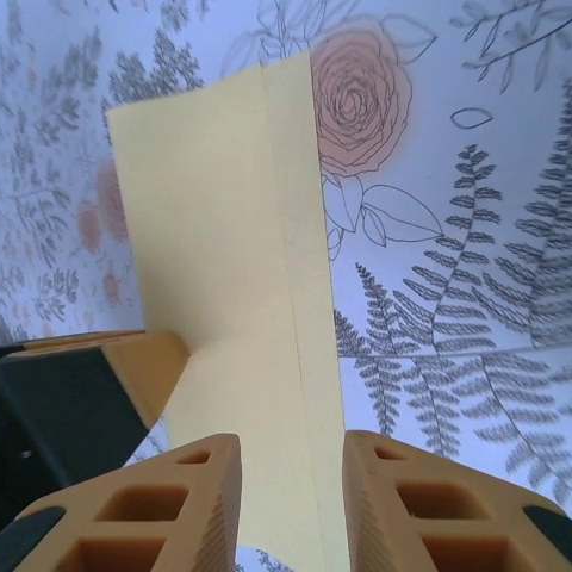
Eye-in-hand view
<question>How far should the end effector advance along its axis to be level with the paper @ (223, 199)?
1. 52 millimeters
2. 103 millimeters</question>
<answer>2. 103 millimeters</answer>
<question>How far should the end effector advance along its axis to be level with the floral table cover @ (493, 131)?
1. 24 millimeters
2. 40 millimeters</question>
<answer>2. 40 millimeters</answer>
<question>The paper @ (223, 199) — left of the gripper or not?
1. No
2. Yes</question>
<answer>2. Yes</answer>
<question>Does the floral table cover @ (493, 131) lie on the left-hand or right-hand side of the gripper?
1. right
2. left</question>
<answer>1. right</answer>
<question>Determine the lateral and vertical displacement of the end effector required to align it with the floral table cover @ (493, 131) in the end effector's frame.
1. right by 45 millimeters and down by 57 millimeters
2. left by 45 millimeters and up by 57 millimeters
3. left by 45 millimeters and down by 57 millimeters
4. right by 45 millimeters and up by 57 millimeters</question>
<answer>4. right by 45 millimeters and up by 57 millimeters</answer>
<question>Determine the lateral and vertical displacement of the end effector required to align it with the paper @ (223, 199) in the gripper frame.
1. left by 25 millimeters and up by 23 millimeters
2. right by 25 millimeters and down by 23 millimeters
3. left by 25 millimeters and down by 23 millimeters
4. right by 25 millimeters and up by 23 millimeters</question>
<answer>1. left by 25 millimeters and up by 23 millimeters</answer>
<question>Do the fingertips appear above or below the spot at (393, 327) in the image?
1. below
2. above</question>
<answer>1. below</answer>
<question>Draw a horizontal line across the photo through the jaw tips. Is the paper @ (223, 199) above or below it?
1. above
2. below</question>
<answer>1. above</answer>
